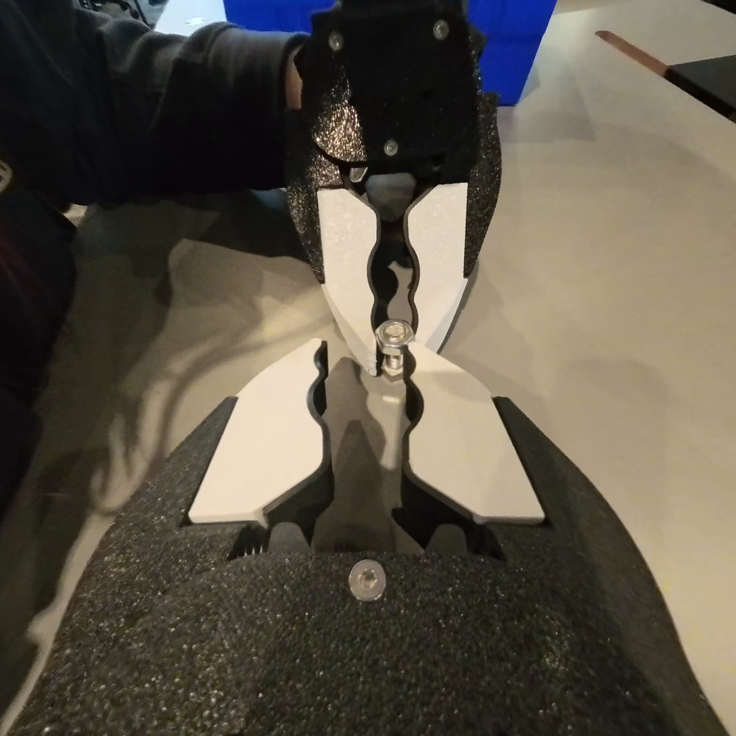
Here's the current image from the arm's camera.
Q: Could you figure out which of the point at 147,6 and the point at 572,164 is farther away?
A: It's the point at 147,6.
Q: quick check: the point at 604,369 or the point at 303,504 closer to cam?
A: Closer: the point at 303,504
Q: Is the point at 562,161 at less than 0.11 metres from the camera?
A: nope
Q: How far away does the point at 727,322 sit from the point where this was shot?
A: Roughly 0.179 metres from the viewpoint.
Q: Guess how far the point at 83,715 is from the lens.
A: I'd estimate 0.036 metres.
Q: How far off is the point at 147,6 from the point at 83,715?
A: Estimated: 5.099 metres.
Q: how far apart the point at 303,504 and the point at 604,369
A: Around 0.179 metres, point to point.
